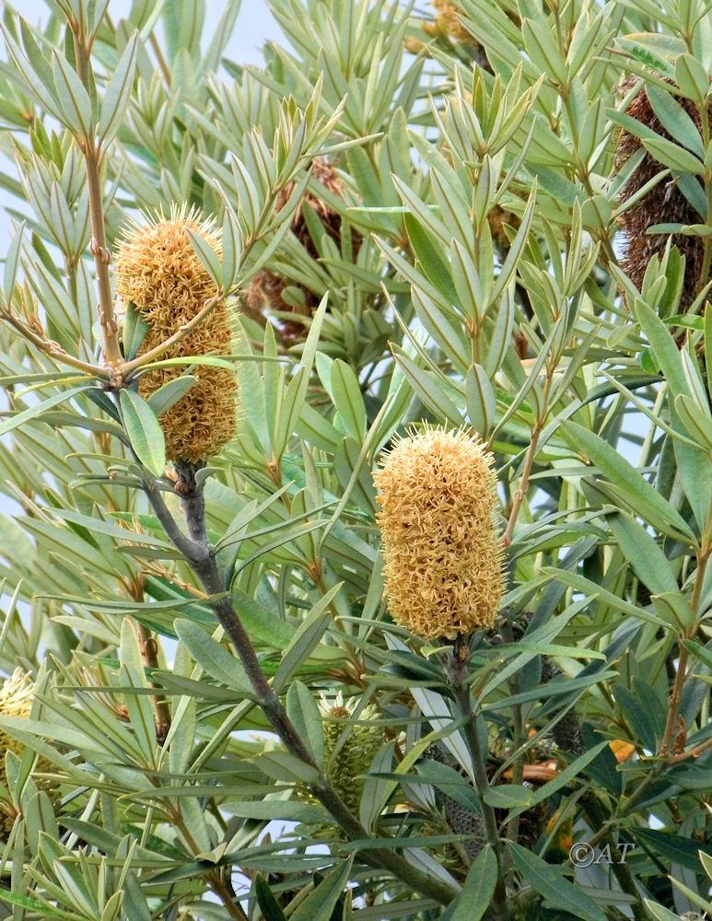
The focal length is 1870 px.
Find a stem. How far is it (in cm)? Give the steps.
Location: (260, 681)
Endpoints: (153, 482), (440, 902)
Apparent span = √((440 − 153)² + (902 − 482)²) = 509 px
Physical span ≈ 22.8 cm
Depth = focal length × physical span ÷ apparent span = 1870 × 22.8 ÷ 509 = 83.8 cm
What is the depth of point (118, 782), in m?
0.920
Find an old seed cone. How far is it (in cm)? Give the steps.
Location: (440, 534)
Endpoints: (433, 429), (449, 637)
Apparent span = √((449 − 433)² + (637 − 429)²) = 209 px
Physical span ≈ 9.2 cm
Depth = focal length × physical span ÷ apparent span = 1870 × 9.2 ÷ 209 = 82.3 cm
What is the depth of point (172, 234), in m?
0.835
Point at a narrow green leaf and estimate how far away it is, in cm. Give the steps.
Location: (628, 482)
Endpoints: (563, 422), (693, 541)
Apparent span = √((693 − 563)² + (541 − 422)²) = 176 px
Physical span ≈ 8.4 cm
Depth = focal length × physical span ÷ apparent span = 1870 × 8.4 ÷ 176 = 89.2 cm
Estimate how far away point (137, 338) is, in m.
0.810
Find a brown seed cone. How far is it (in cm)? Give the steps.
Location: (169, 308)
Endpoints: (158, 217), (208, 457)
Apparent span = √((208 − 158)² + (457 − 217)²) = 245 px
Physical span ≈ 10.9 cm
Depth = focal length × physical span ÷ apparent span = 1870 × 10.9 ÷ 245 = 83.2 cm
